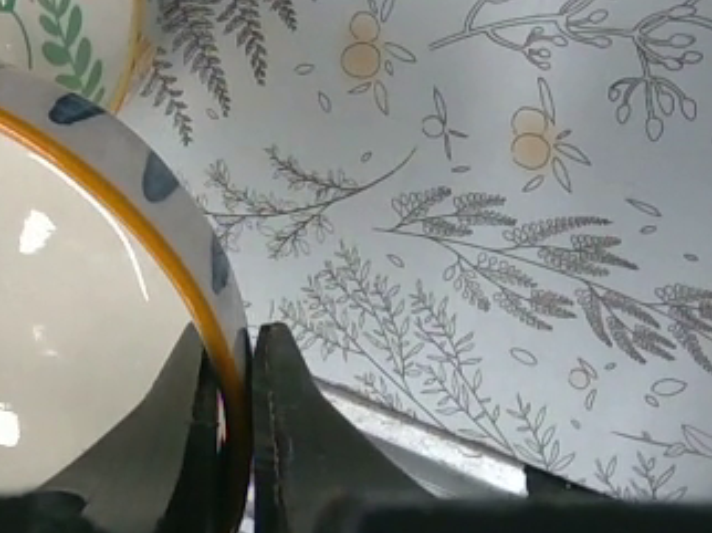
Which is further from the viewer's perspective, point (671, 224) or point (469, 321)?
point (469, 321)

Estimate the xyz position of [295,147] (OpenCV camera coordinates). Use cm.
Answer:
(-2.0, -3.9, 28.2)

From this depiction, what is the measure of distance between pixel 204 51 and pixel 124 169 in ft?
0.606

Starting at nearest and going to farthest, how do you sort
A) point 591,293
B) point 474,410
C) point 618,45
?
point 618,45 → point 591,293 → point 474,410

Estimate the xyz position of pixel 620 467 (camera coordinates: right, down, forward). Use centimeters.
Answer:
(7.5, 5.7, 26.5)

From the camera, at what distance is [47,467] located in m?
0.165

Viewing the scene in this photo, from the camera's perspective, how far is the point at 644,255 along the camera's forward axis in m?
0.247

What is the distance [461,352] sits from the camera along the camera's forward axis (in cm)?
27.6

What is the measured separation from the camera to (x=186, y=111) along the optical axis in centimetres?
29.5

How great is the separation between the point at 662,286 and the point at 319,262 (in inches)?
4.08

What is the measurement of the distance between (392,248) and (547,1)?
8.7cm

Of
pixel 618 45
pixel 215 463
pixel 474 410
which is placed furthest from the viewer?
pixel 474 410

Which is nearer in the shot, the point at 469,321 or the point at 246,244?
the point at 469,321

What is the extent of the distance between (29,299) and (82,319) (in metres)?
0.011

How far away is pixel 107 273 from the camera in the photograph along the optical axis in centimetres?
15.4

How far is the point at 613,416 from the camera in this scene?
0.262 metres

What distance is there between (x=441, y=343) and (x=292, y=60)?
101 mm

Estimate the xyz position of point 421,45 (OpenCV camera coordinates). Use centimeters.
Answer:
(1.9, -6.5, 25.6)

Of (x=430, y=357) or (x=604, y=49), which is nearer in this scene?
(x=604, y=49)

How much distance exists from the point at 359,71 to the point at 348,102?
0.010m

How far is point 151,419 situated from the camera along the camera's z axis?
0.092 metres

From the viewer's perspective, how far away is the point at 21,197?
148 mm

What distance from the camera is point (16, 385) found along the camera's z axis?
164 millimetres
